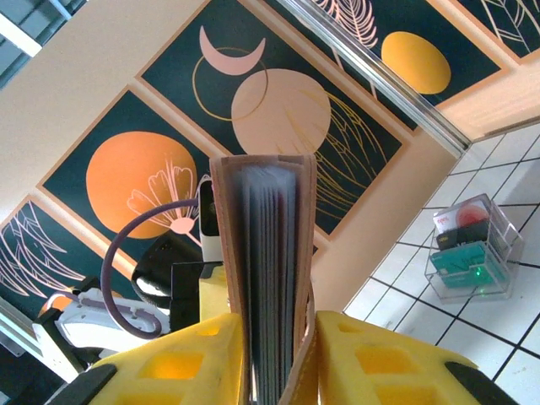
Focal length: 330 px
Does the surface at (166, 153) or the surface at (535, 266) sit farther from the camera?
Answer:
surface at (166, 153)
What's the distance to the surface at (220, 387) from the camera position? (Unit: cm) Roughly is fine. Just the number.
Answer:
6
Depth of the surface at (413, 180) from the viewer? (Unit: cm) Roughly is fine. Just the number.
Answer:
86
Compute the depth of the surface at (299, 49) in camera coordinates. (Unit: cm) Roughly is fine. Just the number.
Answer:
84
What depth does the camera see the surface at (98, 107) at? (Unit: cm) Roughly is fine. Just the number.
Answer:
80
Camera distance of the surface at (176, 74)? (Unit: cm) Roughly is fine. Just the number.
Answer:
81
